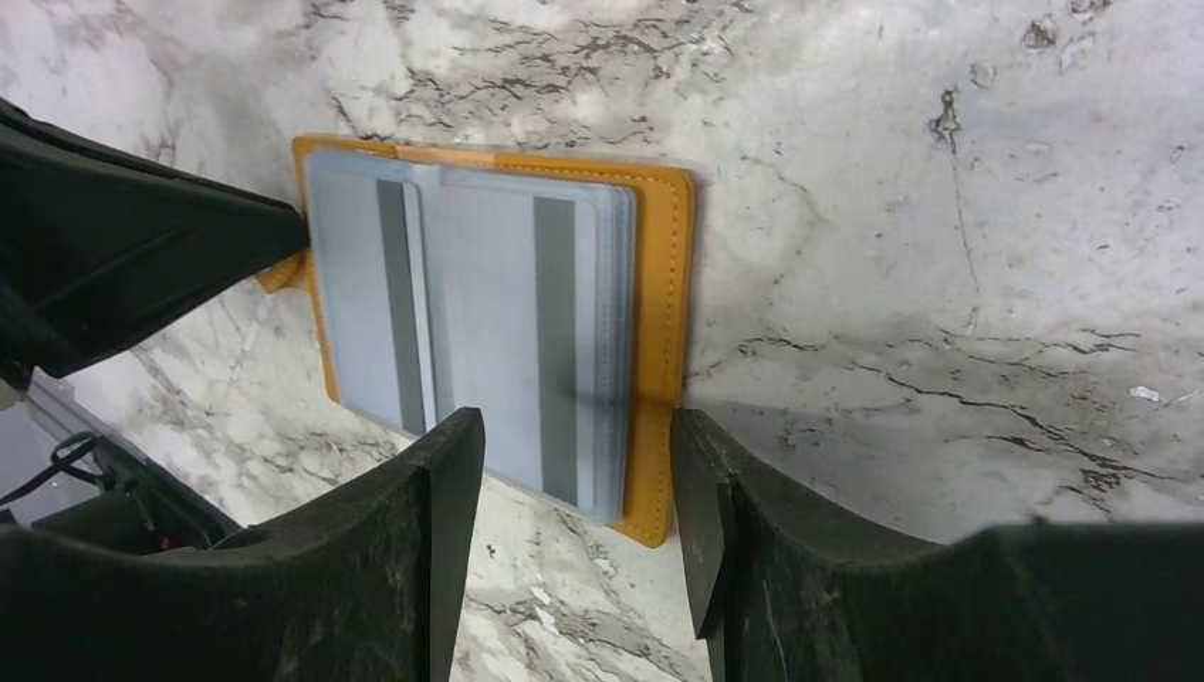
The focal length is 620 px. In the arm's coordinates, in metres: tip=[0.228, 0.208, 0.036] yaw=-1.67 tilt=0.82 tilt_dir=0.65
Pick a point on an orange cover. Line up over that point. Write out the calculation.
Orange cover: at (662, 185)
Spot straight below the gripper: (612, 402)
Gap right in the image ≈ 0.012 m
Gap up in the image ≈ 0.054 m
Image right, in the arm's axes = (cos(yaw), sin(yaw)) = (cos(-1.67), sin(-1.67)) = (-0.099, -0.995)
Image up, in the arm's axes = (-sin(yaw), cos(yaw)) = (0.995, -0.099)
Move = gap right × image right + gap up × image up = 0.012 × (-0.099, -0.995) + 0.054 × (0.995, -0.099) = (0.053, -0.017) m
Goal = tip + move = (0.228, 0.208) + (0.053, -0.017) = (0.281, 0.191) m
Distance to move = √(0.053² + (-0.017)²) = 0.056 m
Lined up before moving (within 0.02 m)? 0.056 ≥ 0.02, so no
